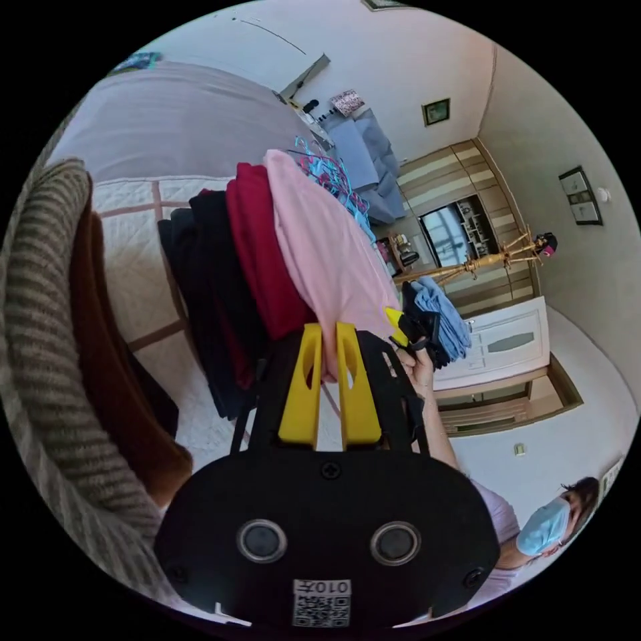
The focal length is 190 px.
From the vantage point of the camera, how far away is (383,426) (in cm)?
6.4

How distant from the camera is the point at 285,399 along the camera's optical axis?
2.98 inches

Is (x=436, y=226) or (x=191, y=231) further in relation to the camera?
(x=436, y=226)

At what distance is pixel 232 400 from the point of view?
0.671ft

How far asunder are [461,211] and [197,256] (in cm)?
442.8

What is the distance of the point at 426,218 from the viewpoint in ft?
10.35

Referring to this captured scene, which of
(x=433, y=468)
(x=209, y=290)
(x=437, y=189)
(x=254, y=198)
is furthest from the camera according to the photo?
(x=437, y=189)

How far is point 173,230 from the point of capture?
0.593 ft

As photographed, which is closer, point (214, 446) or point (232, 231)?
point (232, 231)

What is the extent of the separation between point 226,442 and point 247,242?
249 mm

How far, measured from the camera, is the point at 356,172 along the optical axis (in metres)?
1.39

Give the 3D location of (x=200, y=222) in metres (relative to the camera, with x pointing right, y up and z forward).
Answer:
(-0.128, 0.110, 0.154)

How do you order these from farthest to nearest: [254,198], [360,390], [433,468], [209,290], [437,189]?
[437,189] → [209,290] → [254,198] → [360,390] → [433,468]

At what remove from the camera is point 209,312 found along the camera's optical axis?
0.20 meters

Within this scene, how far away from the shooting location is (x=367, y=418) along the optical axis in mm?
68

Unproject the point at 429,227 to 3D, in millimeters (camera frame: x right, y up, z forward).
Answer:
(2246, 2097, 3225)

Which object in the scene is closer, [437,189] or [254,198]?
[254,198]

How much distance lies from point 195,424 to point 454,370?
296.7cm

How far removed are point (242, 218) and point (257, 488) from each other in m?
0.18

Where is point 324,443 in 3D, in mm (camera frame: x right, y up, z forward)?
(6, -234, 335)

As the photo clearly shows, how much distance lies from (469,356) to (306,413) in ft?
9.45

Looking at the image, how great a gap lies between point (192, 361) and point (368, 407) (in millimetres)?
231

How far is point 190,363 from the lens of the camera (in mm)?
204
